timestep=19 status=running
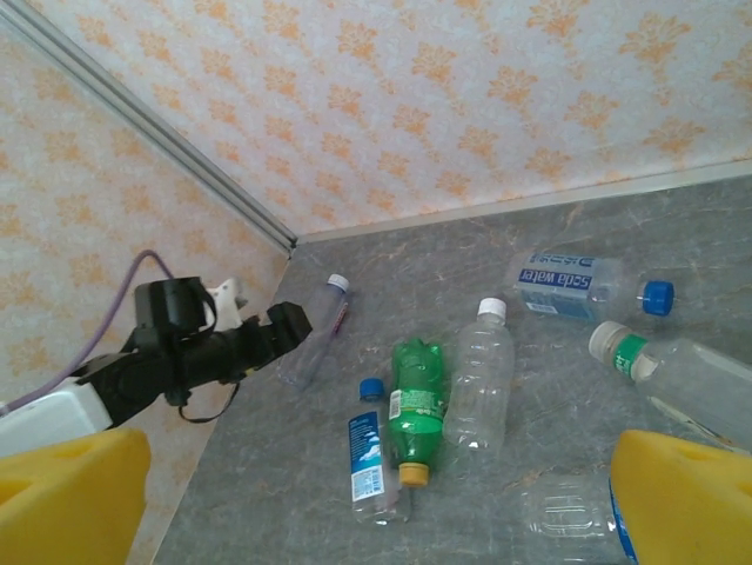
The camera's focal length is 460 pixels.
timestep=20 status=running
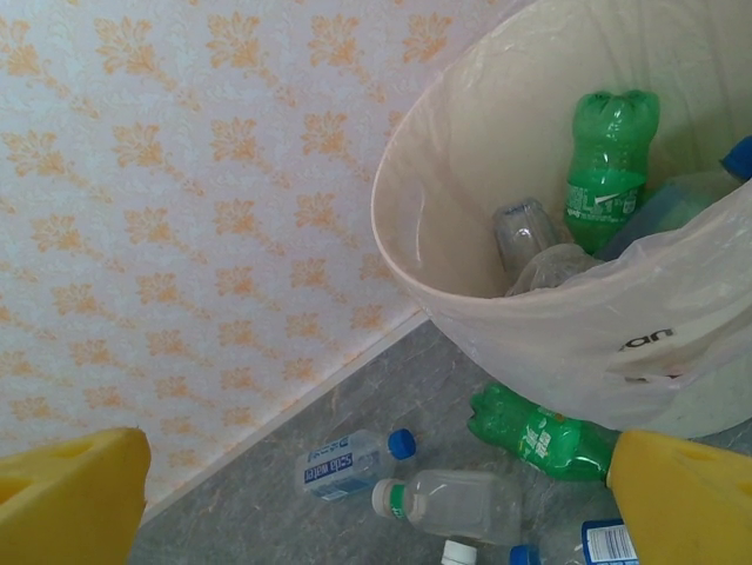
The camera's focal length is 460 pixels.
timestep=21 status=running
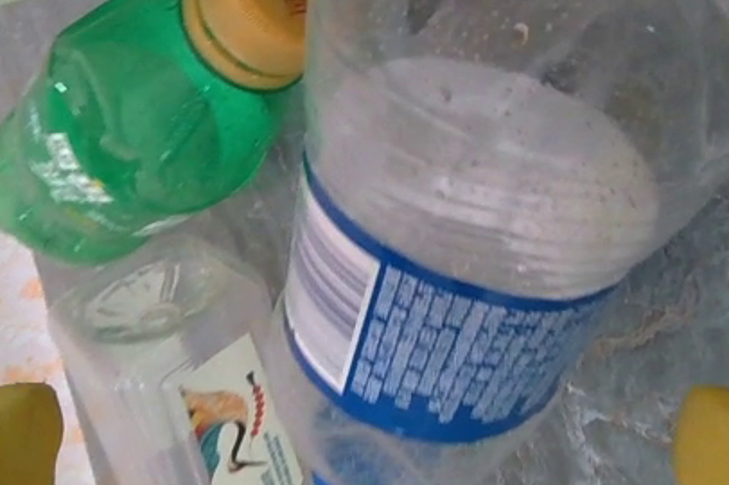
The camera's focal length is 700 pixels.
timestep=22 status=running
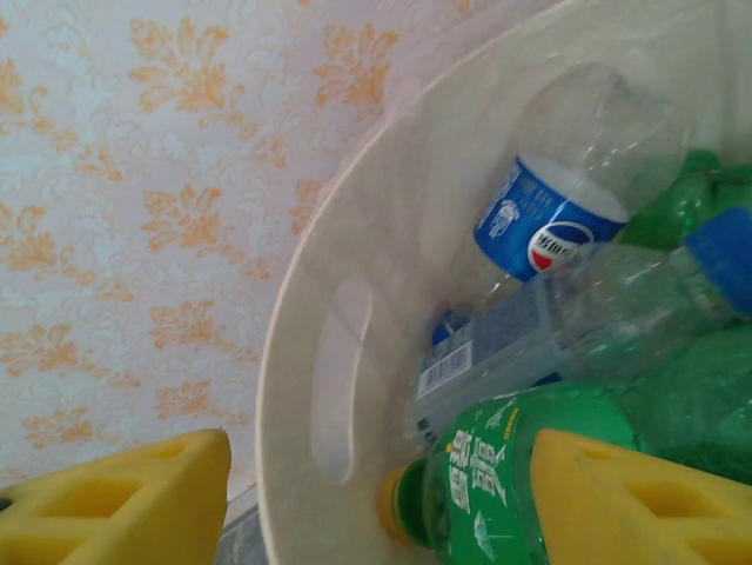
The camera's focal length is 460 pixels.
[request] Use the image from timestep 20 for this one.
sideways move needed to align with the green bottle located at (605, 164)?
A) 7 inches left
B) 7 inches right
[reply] B)
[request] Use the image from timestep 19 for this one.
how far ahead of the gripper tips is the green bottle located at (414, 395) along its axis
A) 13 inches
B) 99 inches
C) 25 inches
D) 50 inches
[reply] A)
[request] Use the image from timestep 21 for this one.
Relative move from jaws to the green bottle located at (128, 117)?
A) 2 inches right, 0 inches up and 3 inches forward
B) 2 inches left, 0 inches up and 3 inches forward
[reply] B)
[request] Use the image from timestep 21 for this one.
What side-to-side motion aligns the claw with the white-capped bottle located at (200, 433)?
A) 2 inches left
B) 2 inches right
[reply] A)
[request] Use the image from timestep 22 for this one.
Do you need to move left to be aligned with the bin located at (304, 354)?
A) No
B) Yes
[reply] B)
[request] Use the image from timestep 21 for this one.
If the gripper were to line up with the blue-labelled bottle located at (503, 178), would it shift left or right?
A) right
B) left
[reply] A)
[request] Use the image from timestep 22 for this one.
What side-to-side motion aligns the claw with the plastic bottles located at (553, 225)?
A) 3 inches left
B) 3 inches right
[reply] B)
